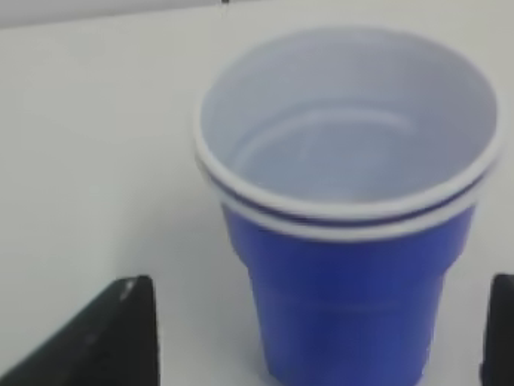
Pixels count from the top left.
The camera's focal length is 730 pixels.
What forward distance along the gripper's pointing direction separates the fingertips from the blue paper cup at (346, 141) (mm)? 94
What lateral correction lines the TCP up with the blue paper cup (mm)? right: 9
